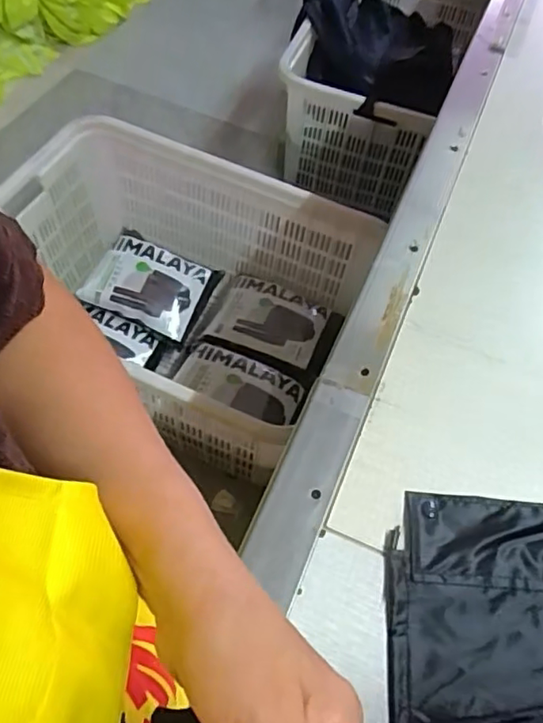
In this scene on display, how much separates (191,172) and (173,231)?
194 mm

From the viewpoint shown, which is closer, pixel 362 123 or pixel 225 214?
pixel 225 214

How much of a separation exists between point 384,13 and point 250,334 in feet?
4.787

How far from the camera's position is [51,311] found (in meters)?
0.299

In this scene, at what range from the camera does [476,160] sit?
2.354 feet

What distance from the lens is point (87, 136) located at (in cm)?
131.1

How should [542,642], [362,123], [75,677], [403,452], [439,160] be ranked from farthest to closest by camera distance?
1. [362,123]
2. [439,160]
3. [403,452]
4. [542,642]
5. [75,677]

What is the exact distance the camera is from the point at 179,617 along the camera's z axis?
223 mm

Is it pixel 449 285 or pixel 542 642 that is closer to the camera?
pixel 542 642

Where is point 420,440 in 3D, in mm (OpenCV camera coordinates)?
(130, 69, 503)

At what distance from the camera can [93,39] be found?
2015 mm

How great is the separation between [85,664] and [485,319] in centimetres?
49.8

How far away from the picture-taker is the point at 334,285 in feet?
4.523

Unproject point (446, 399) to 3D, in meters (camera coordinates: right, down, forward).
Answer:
(0.160, 0.035, 0.530)

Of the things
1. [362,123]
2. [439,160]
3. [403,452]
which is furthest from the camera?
[362,123]

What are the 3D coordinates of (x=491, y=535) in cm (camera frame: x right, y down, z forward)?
(17.0, 13.5, 44.6)

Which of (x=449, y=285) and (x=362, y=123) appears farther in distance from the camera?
(x=362, y=123)

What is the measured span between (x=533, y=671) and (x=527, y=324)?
32.4 centimetres

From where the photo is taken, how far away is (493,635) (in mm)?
415

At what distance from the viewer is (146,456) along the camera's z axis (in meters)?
0.267

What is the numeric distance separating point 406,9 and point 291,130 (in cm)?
77.0

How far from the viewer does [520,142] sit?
0.746m

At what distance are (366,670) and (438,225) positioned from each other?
456mm
